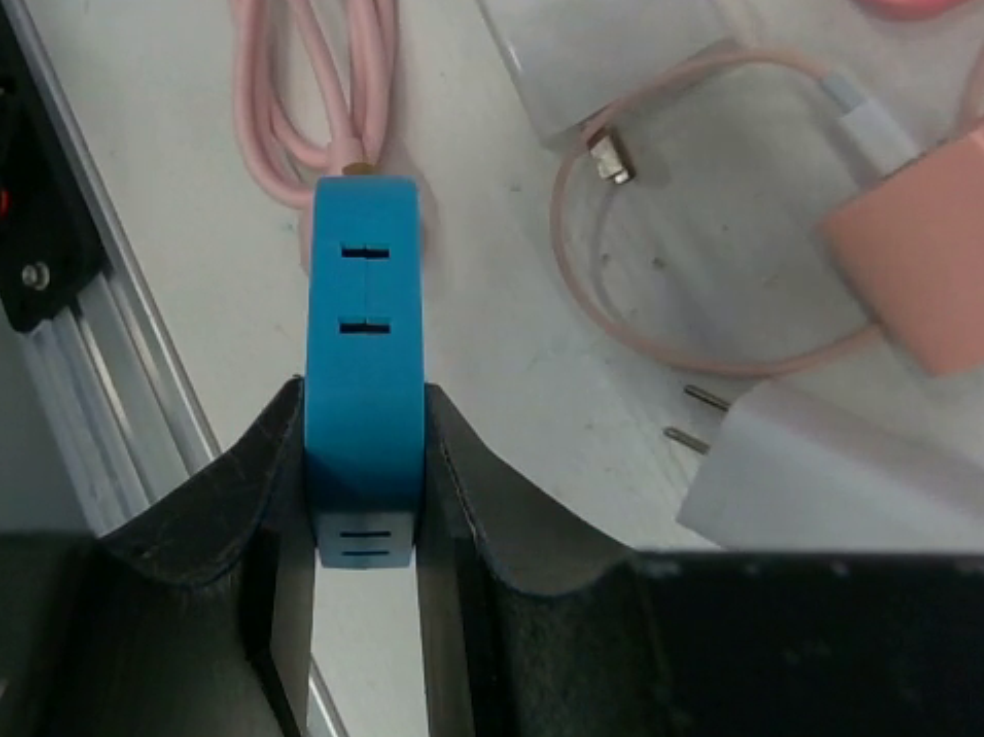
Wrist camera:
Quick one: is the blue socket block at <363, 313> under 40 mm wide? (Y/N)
Y
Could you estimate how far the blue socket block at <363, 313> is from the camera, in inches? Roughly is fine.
The depth is 5 in.
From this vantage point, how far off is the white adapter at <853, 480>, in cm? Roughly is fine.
Somewhere near 16 cm.
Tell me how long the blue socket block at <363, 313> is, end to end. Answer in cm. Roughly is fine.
Around 6 cm long.
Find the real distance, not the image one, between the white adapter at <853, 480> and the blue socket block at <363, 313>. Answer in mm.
roughly 111 mm
